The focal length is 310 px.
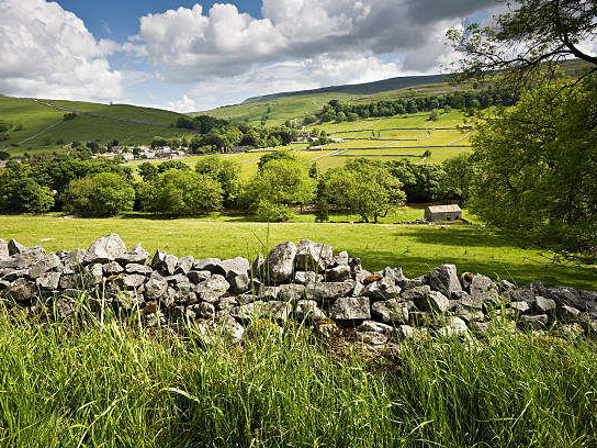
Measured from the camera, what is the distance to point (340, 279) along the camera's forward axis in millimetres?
7358

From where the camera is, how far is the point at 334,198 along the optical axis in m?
60.3

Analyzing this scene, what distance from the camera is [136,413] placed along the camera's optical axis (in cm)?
245

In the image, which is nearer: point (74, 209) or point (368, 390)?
point (368, 390)

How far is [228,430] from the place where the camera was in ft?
8.18

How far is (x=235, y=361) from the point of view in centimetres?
295

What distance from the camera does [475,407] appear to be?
2.88m

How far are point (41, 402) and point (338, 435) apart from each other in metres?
2.43

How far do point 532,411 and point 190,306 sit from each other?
5897 mm

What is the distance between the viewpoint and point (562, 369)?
3003 millimetres

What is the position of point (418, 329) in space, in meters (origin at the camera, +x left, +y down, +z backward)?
(-1.41, 1.25, -3.71)

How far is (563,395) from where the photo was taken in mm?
2714

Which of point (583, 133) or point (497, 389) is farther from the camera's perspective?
point (583, 133)

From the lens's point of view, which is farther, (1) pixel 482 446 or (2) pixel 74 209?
(2) pixel 74 209

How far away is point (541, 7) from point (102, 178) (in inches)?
3184

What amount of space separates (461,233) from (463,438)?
23.7 meters

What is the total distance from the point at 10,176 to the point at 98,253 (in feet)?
315

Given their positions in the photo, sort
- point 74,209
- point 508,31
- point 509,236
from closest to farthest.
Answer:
point 508,31, point 509,236, point 74,209

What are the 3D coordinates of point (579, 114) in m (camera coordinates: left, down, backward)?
(-9.32, -3.62, -10.67)

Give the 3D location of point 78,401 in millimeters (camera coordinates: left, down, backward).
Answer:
(1868, 1503, -2551)

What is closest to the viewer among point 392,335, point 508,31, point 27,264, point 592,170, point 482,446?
point 482,446

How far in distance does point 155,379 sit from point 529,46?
17.3 metres

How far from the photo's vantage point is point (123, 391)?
2486mm
